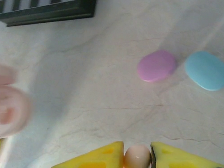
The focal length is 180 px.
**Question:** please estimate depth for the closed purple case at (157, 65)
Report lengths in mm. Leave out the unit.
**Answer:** 261

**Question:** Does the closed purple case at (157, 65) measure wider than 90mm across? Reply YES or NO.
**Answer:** NO

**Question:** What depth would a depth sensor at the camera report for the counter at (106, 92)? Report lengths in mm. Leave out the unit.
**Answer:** 328

